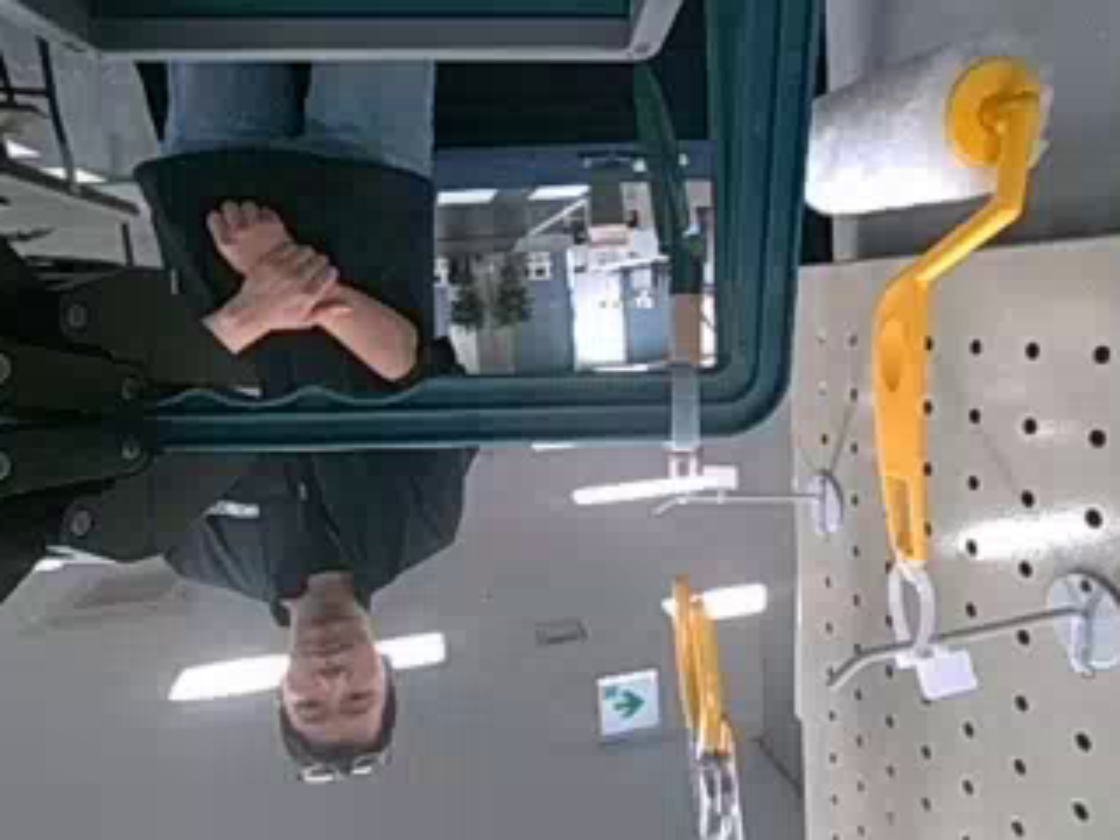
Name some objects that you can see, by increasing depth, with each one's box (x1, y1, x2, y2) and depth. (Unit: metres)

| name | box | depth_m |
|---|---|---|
| yellow paint roller | [808, 35, 1046, 567] | 0.195 |
| metal pegboard hook | [651, 469, 844, 536] | 0.437 |
| green exit sign | [598, 668, 662, 742] | 3.018 |

